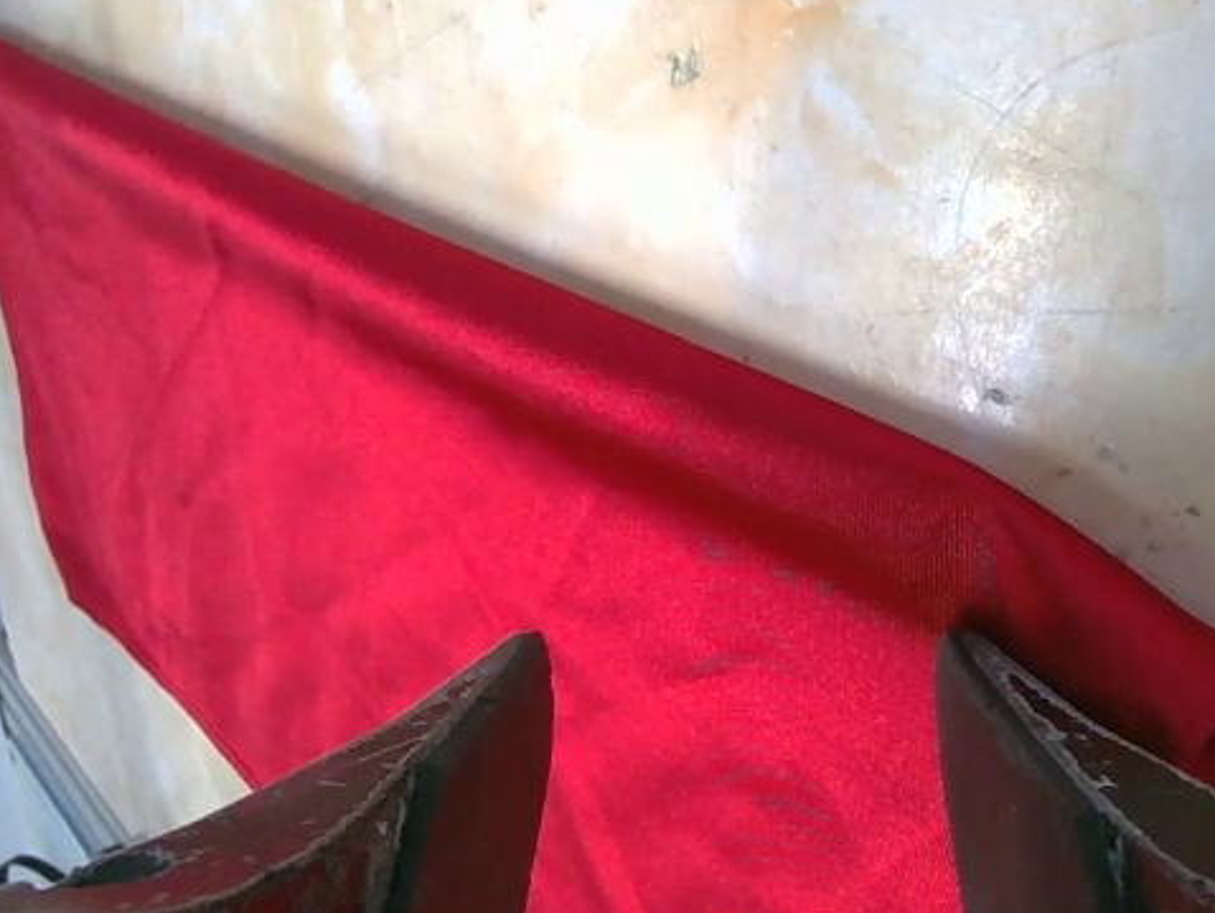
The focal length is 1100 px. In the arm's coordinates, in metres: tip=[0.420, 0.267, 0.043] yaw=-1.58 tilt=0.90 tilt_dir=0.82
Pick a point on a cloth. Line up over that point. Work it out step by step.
Cloth: at (380, 456)
Where the gripper would land: (834, 614)
Gap right in the image ~ -0.133 m
Gap up in the image ~ -0.001 m
Image right, in the arm's axes = (cos(yaw), sin(yaw)) = (cos(-1.58), sin(-1.58)) = (-0.009, -1.000)
Image up, in the arm's axes = (-sin(yaw), cos(yaw)) = (1.000, -0.009)
Move = gap right * image right + gap up * image up = -0.133 * (-0.009, -1.000) + (-0.001) * (1.000, -0.009) = (0.000, 0.133) m
Target = tip + move = (0.420, 0.267) + (0.000, 0.133) = (0.420, 0.400) m
Length of the move = sqrt(0.000**2 + 0.133**2) = 0.133 m
Already lined up (within 0.02 m)? 0.133 >= 0.02, so no
